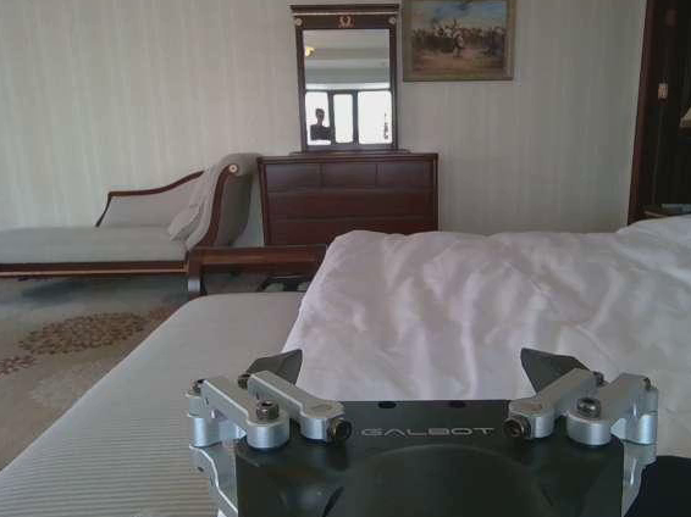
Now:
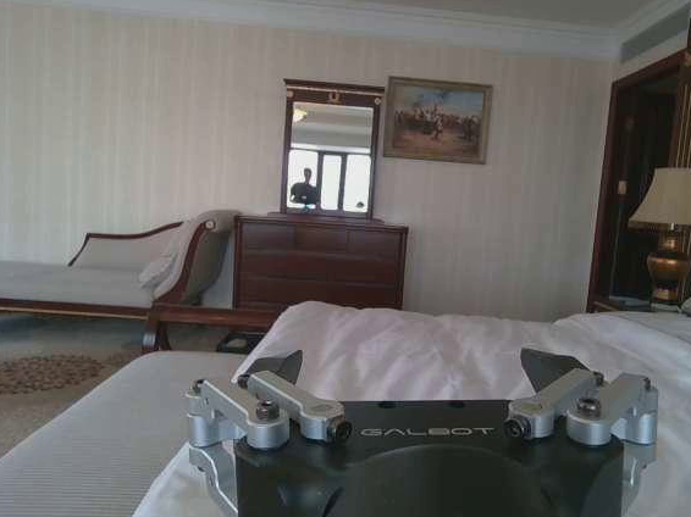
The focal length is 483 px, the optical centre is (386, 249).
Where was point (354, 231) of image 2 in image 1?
[382, 162]
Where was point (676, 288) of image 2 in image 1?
out of view
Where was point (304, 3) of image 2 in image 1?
out of view
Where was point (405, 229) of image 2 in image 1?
[435, 156]
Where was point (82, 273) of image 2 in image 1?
[111, 232]
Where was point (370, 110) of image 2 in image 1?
[385, 31]
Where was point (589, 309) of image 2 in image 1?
[630, 224]
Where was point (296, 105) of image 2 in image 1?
[305, 35]
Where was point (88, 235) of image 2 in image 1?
[110, 194]
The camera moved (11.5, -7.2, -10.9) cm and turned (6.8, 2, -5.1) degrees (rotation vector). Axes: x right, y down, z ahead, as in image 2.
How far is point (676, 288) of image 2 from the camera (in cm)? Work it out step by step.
Same point in image 1: out of view, so can't triangulate
Depth ≈ 256.3 cm
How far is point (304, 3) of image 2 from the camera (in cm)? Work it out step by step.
Same point in image 1: out of view, so can't triangulate
Depth ≈ 351.4 cm
